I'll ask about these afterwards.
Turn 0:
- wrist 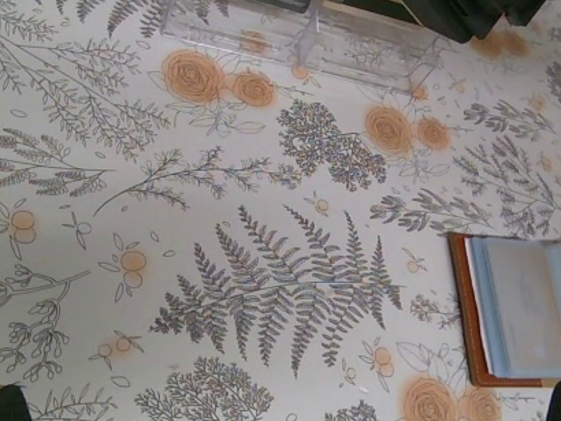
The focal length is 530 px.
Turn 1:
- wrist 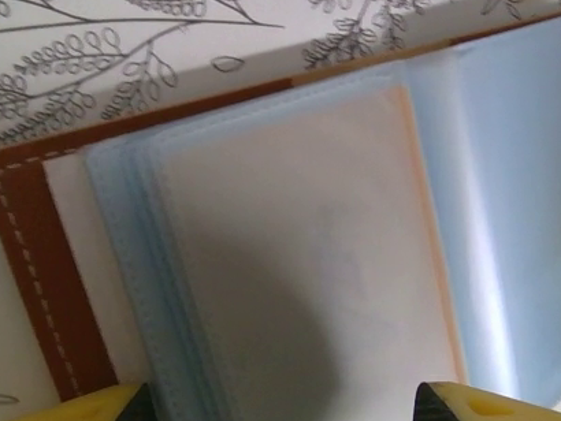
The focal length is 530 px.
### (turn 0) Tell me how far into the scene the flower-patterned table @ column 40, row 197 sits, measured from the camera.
0.272 metres.

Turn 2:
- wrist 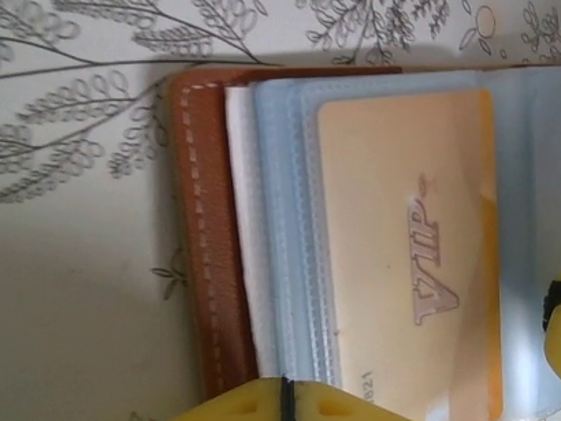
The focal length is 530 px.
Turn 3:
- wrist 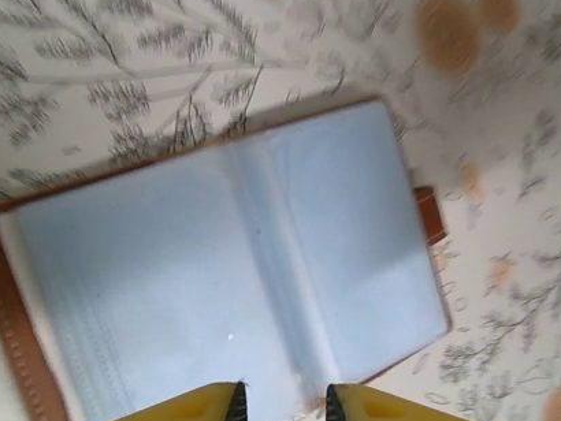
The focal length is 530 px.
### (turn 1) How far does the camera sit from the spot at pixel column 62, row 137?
0.090 metres.

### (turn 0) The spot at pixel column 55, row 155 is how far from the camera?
0.284 metres.

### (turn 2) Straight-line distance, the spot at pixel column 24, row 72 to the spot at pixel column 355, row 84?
0.057 metres.

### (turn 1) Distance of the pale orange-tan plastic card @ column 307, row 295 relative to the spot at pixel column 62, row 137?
0.052 metres.

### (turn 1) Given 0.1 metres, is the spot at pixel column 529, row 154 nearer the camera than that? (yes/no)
No.

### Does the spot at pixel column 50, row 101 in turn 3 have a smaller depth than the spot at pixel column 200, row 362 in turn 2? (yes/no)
No.

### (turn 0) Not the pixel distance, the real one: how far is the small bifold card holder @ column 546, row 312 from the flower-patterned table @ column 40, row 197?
0.332 metres.

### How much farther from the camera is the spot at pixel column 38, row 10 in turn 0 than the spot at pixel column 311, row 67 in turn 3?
0.107 metres.

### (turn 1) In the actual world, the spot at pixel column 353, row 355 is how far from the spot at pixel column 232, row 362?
0.026 metres.

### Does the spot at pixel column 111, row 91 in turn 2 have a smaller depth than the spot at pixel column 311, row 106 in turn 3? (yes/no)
Yes.

